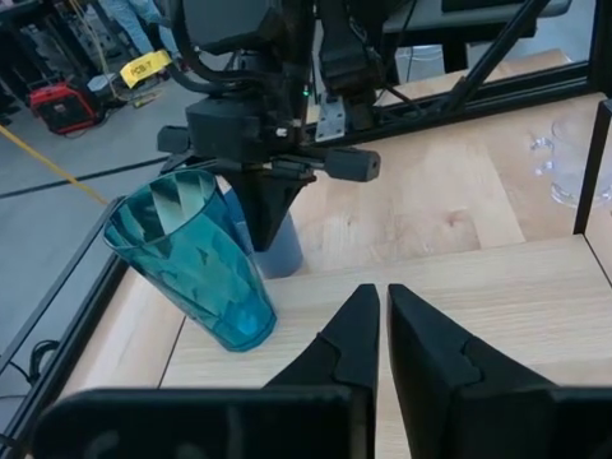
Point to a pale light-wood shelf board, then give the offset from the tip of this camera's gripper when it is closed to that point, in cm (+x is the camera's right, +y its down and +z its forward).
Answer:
(494, 318), offset (13.6, 5.3, 22.1)

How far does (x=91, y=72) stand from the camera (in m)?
4.29

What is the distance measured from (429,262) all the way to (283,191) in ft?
0.53

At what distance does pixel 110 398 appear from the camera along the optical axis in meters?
0.04

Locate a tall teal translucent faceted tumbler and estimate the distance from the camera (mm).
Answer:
(195,260), 308 mm

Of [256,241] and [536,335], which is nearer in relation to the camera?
[536,335]

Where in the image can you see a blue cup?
[278,245]

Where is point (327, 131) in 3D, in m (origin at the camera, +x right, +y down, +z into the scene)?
(0.037, -0.163, 0.694)

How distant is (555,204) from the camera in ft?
1.47

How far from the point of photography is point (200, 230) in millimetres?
299

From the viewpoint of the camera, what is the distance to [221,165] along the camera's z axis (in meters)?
0.33

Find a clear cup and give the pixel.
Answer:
(570, 162)

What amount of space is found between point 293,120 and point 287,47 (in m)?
0.05

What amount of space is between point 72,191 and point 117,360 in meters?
3.00

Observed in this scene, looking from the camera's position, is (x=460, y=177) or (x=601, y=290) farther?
(x=460, y=177)

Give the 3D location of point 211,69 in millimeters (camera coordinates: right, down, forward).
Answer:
(-64, -110, 291)

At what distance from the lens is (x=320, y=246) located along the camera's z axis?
0.53m

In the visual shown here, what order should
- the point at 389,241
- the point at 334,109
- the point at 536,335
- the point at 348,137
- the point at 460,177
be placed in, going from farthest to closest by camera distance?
the point at 334,109
the point at 348,137
the point at 460,177
the point at 389,241
the point at 536,335

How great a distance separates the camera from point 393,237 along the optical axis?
0.50m

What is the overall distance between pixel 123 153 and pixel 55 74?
142.6 centimetres

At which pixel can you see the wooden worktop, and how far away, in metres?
[445, 191], 0.526 metres

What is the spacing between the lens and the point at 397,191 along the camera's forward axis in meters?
0.56
